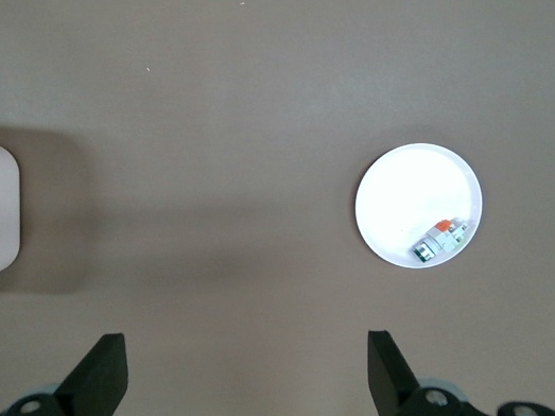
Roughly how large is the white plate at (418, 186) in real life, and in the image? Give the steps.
Actual size ≈ 18.5 cm
Edge pixels: (356, 205), (482, 205)
Size in pixels = 482 − 356 = 126 px
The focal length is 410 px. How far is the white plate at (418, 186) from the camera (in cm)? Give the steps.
Distance from the camera = focal length × actual size ÷ size in pixels = 410 × 18.5 ÷ 126 = 60.2 cm
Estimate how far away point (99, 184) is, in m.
0.626
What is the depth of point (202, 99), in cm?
60.7
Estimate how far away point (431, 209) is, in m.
0.611
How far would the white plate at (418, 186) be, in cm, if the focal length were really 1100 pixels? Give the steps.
Distance from the camera = focal length × actual size ÷ size in pixels = 1100 × 18.5 ÷ 126 = 161.5 cm
